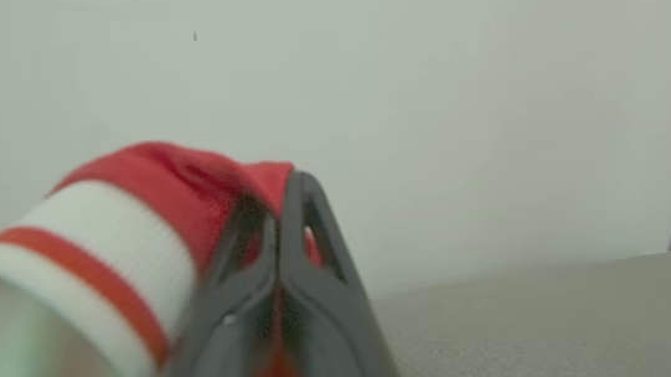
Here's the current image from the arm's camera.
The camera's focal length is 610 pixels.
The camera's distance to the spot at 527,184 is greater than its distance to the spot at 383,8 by 32 cm.
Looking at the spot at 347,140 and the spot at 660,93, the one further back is the spot at 660,93.
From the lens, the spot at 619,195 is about 128 cm away.
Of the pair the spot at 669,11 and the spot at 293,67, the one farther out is the spot at 669,11.
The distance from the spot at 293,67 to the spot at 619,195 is 88 cm.
